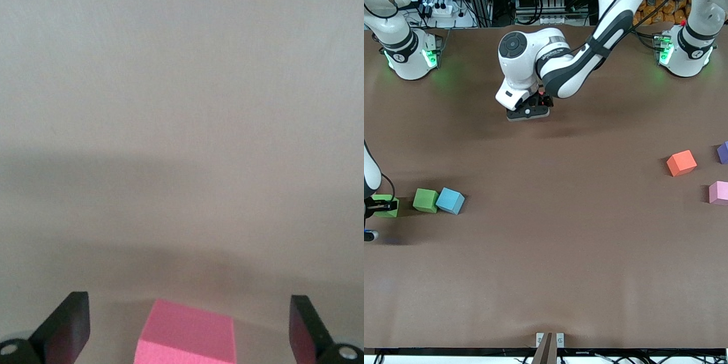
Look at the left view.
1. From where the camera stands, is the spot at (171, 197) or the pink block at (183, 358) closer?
The pink block at (183, 358), it seems.
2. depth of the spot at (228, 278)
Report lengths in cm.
It's roughly 24.7 cm from the lens.
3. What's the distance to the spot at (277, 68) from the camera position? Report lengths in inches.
It's roughly 8.3 in from the lens.
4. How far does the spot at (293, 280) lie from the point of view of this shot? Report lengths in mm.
The spot at (293, 280) sits about 241 mm away.
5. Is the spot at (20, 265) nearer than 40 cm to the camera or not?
yep
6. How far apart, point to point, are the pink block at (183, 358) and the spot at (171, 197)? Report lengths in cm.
Somewhere around 10.1 cm.
